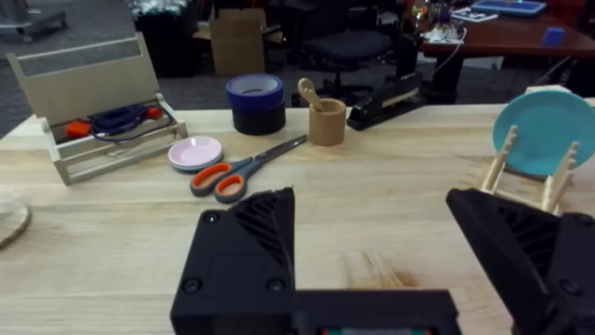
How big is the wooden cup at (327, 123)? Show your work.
True span ≈ 7.7 cm
Opposite edges: (327, 99), (327, 145)
Apparent span = 145 − 99 = 46 px
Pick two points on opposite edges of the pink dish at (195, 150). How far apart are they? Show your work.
True span ≈ 7.7 cm
Opposite edges: (169, 151), (220, 151)
Apparent span = 220 − 169 = 51 px
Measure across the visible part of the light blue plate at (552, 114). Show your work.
True span ≈ 11.1 cm
Opposite edges: (543, 91), (543, 174)
Apparent span = 174 − 91 = 83 px
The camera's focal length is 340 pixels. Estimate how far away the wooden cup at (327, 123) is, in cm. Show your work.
Distance from the camera = focal length × true span ÷ apparent span = 340 × 7.7 ÷ 46 = 56.9 cm
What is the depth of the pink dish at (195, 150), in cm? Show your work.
Distance from the camera = focal length × true span ÷ apparent span = 340 × 7.7 ÷ 51 = 51.3 cm
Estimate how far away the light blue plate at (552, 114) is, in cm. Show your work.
Distance from the camera = focal length × true span ÷ apparent span = 340 × 11.1 ÷ 83 = 45.5 cm
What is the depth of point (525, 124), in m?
0.451
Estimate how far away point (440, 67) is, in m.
1.426
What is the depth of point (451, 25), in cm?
141.0
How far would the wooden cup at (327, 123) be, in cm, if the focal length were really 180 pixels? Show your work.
Distance from the camera = focal length × true span ÷ apparent span = 180 × 7.7 ÷ 46 = 30.1 cm
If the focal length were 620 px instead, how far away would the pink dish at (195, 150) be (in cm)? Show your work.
Distance from the camera = focal length × true span ÷ apparent span = 620 × 7.7 ÷ 51 = 93.6 cm
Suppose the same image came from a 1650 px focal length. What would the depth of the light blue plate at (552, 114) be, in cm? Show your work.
Distance from the camera = focal length × true span ÷ apparent span = 1650 × 11.1 ÷ 83 = 220.7 cm
